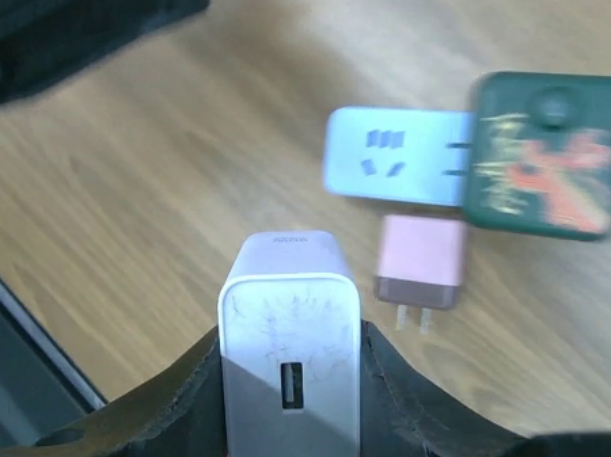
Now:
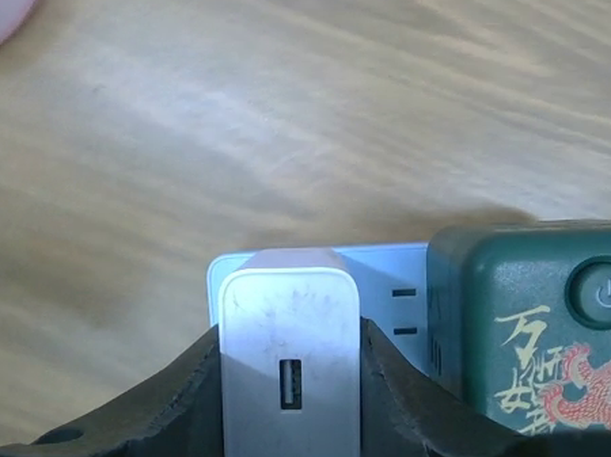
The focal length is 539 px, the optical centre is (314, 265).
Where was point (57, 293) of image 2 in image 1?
[296, 76]
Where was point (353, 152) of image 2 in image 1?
[538, 28]
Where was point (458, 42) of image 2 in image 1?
out of view
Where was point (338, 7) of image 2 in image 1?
out of view
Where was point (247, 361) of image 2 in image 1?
moved
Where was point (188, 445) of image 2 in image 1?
on the gripper
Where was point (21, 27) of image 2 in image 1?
out of view
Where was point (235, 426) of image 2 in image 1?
moved
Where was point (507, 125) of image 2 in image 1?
out of view
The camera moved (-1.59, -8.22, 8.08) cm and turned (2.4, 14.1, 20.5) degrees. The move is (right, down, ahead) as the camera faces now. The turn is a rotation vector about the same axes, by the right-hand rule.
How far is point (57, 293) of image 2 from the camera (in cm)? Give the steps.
In image 1: (296, 76)
Lens distortion: small
With the camera's turn undone = (296, 76) rotated by (-2.4, -14.1, -20.5) degrees = (98, 134)
Parallax in y = 134 − 293 = -159 px
Pixels from centre = 134 − 265 = -131 px
Depth = (focal length × move down − pixels from centre × move ahead) ÷ parallax = (539 × (-8.22) − (-131) × 8.08) ÷ (-159) = (-4430.58 − (-1058.48)) ÷ (-159) = -3372.1 ÷ (-159) = 21.2 cm
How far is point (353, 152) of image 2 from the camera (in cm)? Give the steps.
In image 1: (538, 28)
Lens distortion: small
With the camera's turn undone = (538, 28) rotated by (-2.4, -14.1, -20.5) degrees = (310, 28)
Parallax in y = 28 − 152 = -124 px
Pixels from centre = 28 − 265 = -237 px
Depth = (focal length × move down − pixels from centre × move ahead) ÷ parallax = (539 × (-8.22) − (-237) × 8.08) ÷ (-124) = (-4430.58 − (-1914.96)) ÷ (-124) = -2515.62 ÷ (-124) = 20.3 cm
